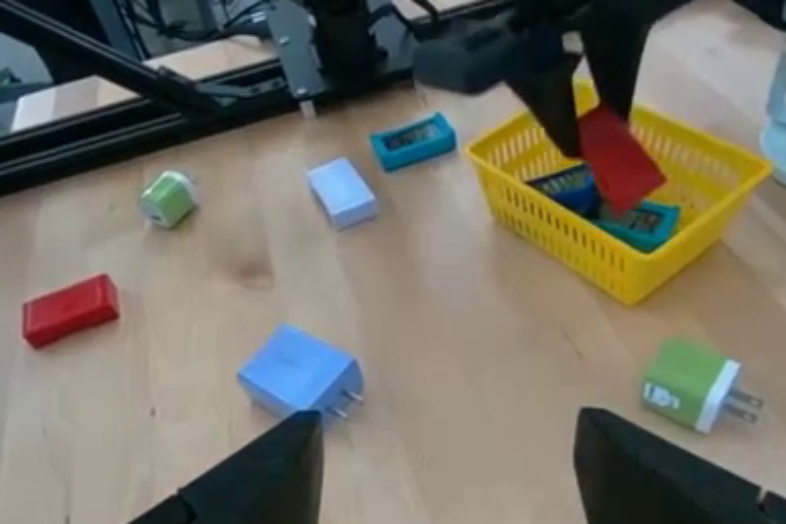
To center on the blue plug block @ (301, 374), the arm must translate left.
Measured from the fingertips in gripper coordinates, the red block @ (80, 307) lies 230 millimetres left, 90 millimetres down and 334 millimetres forward.
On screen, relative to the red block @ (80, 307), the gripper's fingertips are lower.
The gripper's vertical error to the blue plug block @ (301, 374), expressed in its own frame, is 98 millimetres down.
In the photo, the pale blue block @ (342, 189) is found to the left of the gripper.
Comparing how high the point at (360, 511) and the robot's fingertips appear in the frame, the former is lower.
